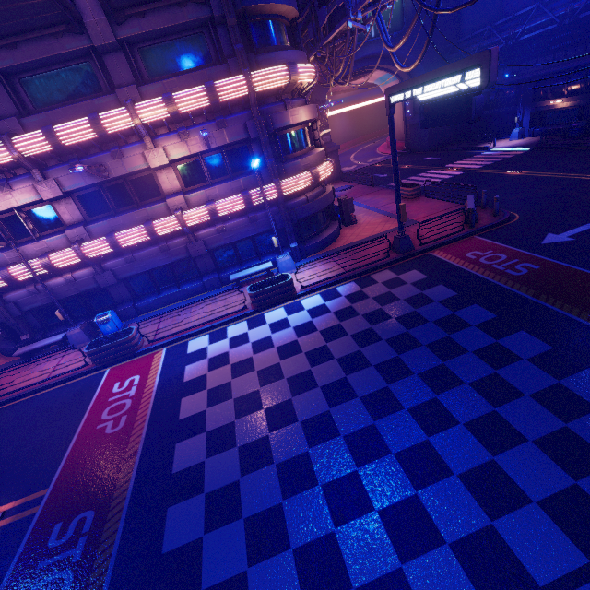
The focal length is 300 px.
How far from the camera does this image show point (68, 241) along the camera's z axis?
14617 millimetres

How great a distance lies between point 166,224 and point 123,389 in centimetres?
782

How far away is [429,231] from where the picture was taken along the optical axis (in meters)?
15.1

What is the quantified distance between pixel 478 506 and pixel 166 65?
18765mm

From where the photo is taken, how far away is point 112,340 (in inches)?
524

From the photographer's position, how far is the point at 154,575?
19.7 ft

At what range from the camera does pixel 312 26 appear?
61.1 feet

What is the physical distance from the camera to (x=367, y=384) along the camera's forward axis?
8.77m

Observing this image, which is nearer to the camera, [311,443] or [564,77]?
[311,443]

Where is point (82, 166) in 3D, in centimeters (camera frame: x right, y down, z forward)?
(-840, -508, 1166)

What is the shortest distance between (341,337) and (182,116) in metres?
12.2

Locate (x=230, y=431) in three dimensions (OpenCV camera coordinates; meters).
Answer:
(-1.89, 3.98, 8.59)

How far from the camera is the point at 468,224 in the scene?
1609 cm

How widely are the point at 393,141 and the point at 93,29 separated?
12914 millimetres

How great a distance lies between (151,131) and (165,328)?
936 centimetres

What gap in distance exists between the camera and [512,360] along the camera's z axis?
8188mm

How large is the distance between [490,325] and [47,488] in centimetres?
1429

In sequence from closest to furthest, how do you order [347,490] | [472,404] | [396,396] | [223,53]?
[347,490]
[472,404]
[396,396]
[223,53]

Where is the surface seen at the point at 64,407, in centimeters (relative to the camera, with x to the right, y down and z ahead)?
(-916, 444, 1170)

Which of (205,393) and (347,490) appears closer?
(347,490)

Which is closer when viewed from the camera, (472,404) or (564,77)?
(472,404)

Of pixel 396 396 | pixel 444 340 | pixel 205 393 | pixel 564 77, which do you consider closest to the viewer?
pixel 396 396

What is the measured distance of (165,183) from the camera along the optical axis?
1498 cm
